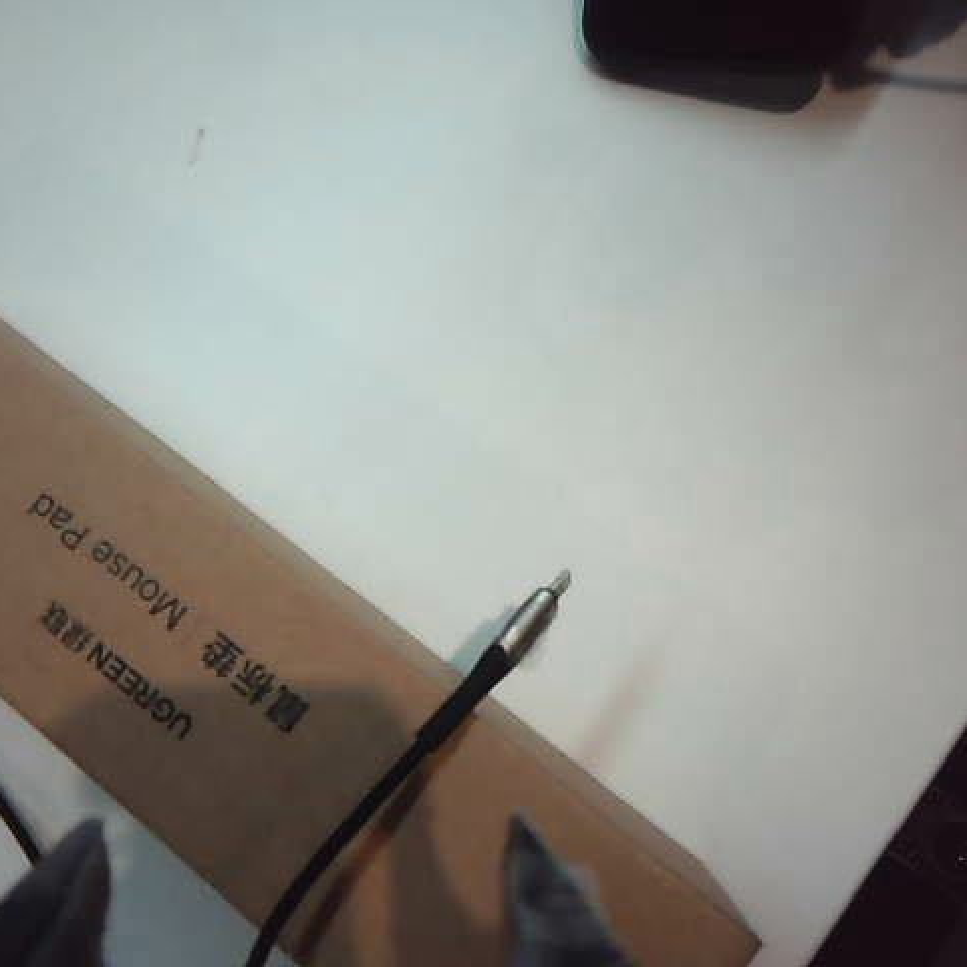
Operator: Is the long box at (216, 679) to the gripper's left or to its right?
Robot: In this image, the long box at (216, 679) sits on the gripper's left.
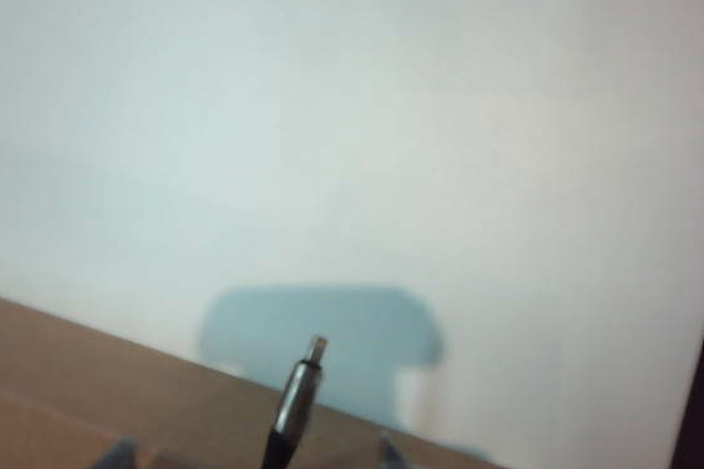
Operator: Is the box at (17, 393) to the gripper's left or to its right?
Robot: In this image, the box at (17, 393) sits on the gripper's left.
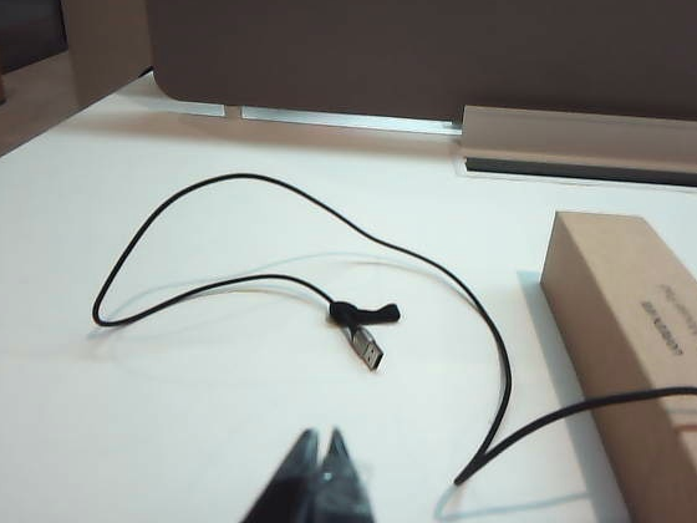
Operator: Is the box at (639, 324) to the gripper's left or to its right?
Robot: In this image, the box at (639, 324) sits on the gripper's right.
